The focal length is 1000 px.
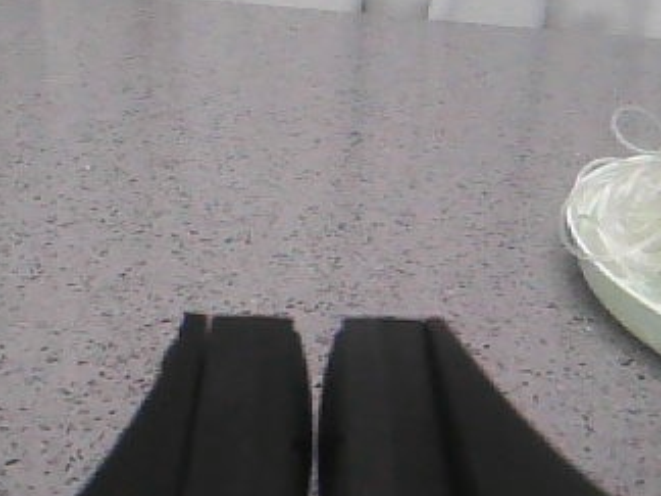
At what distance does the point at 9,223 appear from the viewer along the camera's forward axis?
364 mm

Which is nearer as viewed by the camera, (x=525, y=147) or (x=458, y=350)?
(x=458, y=350)

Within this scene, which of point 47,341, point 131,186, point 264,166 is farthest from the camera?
point 264,166

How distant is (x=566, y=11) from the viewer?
2.343 feet

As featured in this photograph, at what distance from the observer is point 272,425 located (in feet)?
0.308

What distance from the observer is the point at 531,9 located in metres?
0.698

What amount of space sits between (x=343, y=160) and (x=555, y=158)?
101mm

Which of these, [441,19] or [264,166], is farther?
[441,19]

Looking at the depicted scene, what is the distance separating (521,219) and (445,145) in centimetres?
8.3

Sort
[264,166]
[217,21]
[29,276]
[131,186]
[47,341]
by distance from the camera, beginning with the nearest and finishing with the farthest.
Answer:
1. [47,341]
2. [29,276]
3. [131,186]
4. [264,166]
5. [217,21]

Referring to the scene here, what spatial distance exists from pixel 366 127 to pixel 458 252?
13.5 centimetres

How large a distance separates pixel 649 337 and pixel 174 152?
0.223 m

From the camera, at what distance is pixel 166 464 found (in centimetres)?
8.5

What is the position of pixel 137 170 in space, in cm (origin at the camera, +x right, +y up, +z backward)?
(-8.1, 3.2, -41.7)

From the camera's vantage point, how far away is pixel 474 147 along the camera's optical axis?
0.467m

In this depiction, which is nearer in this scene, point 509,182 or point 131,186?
point 131,186

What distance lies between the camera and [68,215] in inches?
14.66

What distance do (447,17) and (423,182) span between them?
31.2cm

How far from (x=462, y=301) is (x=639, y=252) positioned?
0.059 metres

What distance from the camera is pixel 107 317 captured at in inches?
12.19

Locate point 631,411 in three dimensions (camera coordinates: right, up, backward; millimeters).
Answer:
(83, -45, -284)

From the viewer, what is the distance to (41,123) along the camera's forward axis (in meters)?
0.459

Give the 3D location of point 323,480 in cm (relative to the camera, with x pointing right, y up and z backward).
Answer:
(-0.1, -2.2, -9.8)
